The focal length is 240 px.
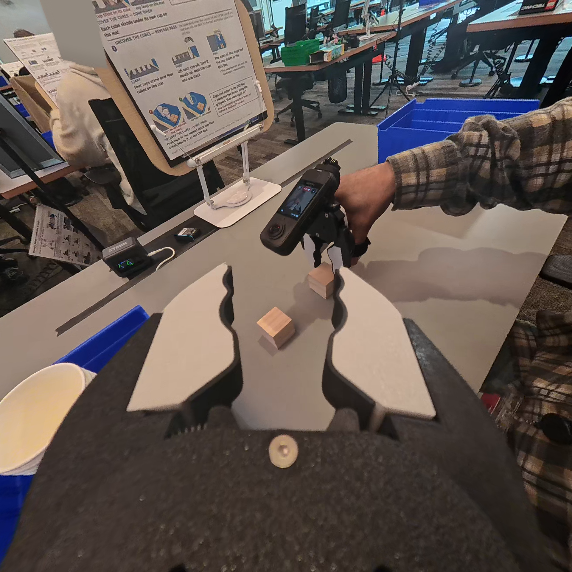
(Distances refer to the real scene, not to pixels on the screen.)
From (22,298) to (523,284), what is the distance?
8.955ft

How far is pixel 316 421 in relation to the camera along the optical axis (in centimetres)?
29.5

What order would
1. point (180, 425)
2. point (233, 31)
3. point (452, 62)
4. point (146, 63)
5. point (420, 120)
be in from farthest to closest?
point (452, 62)
point (420, 120)
point (233, 31)
point (146, 63)
point (180, 425)

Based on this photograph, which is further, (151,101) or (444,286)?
(151,101)

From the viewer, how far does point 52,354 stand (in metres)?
0.435

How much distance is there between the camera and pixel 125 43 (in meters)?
0.386

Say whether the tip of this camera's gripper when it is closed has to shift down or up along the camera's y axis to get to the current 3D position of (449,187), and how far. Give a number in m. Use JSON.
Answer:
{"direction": "up", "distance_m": 0.109}

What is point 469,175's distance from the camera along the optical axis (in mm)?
283

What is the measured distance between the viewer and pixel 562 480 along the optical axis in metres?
0.261

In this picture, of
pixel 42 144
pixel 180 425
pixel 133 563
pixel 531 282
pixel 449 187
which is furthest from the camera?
pixel 42 144

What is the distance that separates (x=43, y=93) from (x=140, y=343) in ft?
7.452

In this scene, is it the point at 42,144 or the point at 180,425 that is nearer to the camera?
the point at 180,425

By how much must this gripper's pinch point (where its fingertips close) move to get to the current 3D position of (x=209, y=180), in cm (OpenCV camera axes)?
(-45.5, -61.7, 128.9)

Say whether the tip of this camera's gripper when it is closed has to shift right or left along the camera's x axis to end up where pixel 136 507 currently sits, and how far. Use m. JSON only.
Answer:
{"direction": "left", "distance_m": 0.025}

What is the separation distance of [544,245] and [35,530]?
616mm

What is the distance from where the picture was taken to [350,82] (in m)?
4.056

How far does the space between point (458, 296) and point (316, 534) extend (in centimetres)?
42.5

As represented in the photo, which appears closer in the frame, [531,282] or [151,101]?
[531,282]

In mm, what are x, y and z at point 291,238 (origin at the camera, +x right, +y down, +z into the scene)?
(6, -54, 275)

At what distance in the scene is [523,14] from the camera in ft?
3.944

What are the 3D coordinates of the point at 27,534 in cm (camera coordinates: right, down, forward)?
(-4.4, 4.3, 4.1)

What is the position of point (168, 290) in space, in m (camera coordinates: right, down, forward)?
(-0.241, 0.009, 0.493)

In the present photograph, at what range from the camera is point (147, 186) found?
1.183 m

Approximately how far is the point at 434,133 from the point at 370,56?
2.721 meters

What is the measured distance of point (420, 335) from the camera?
83 mm

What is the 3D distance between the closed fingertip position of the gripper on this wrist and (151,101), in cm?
49.5

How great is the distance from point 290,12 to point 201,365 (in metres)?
5.144
